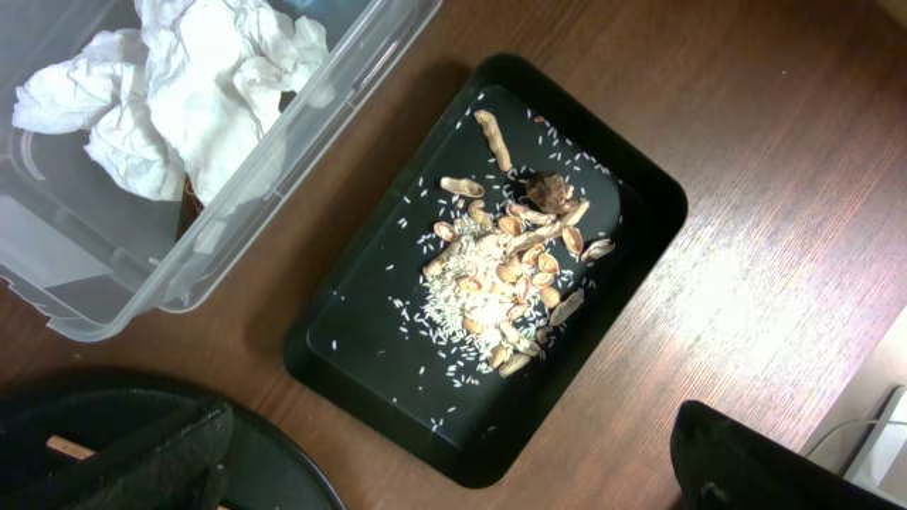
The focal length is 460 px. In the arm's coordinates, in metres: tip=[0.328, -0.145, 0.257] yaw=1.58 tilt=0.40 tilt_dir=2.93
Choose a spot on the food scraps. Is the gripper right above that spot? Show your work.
Food scraps: pixel (510, 269)
Spot straight below the gripper: (420, 286)
Offset right in the image ~ 0.070 m
Offset up in the image ~ 0.012 m
Image right, in the arm's axes = (cos(yaw), sin(yaw)) = (cos(1.58), sin(1.58)) = (-0.009, 1.000)
Image up, in the arm's axes = (-sin(yaw), cos(yaw)) = (-1.000, -0.009)
Move = offset right * image right + offset up * image up = 0.070 * (-0.009, 1.000) + 0.012 * (-1.000, -0.009) = (-0.013, 0.070) m
Goal = tip + move = (0.328, -0.145) + (-0.013, 0.070) = (0.315, -0.075) m
Distance to move = sqrt((-0.013)**2 + 0.070**2) = 0.071 m
Lined up (within 0.02 m)? 0.071 >= 0.02, so no
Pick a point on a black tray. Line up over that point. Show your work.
Black tray: pixel (638, 199)
Spot straight below the gripper: (420, 286)
Offset right in the image ~ 0.173 m
Offset up in the image ~ 0.068 m
Image right, in the arm's axes = (cos(yaw), sin(yaw)) = (cos(1.58), sin(1.58)) = (-0.009, 1.000)
Image up, in the arm's axes = (-sin(yaw), cos(yaw)) = (-1.000, -0.009)
Move = offset right * image right + offset up * image up = 0.173 * (-0.009, 1.000) + 0.068 * (-1.000, -0.009) = (-0.070, 0.172) m
Goal = tip + move = (0.328, -0.145) + (-0.070, 0.172) = (0.258, 0.027) m
Distance to move = sqrt((-0.070)**2 + 0.172**2) = 0.186 m
Lined up already (within 0.02 m)? 0.186 >= 0.02, so no
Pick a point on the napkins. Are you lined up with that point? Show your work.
Napkins: pixel (170, 85)
Spot straight below the gripper: (420, 286)
Offset right in the image ~ -0.154 m
Offset up in the image ~ 0.129 m
Image right, in the arm's axes = (cos(yaw), sin(yaw)) = (cos(1.58), sin(1.58)) = (-0.009, 1.000)
Image up, in the arm's axes = (-sin(yaw), cos(yaw)) = (-1.000, -0.009)
Move = offset right * image right + offset up * image up = -0.154 * (-0.009, 1.000) + 0.129 * (-1.000, -0.009) = (-0.128, -0.155) m
Goal = tip + move = (0.328, -0.145) + (-0.128, -0.155) = (0.200, -0.300) m
Distance to move = sqrt((-0.128)**2 + (-0.155)**2) = 0.201 m
Lined up (within 0.02 m)? 0.201 >= 0.02, so no
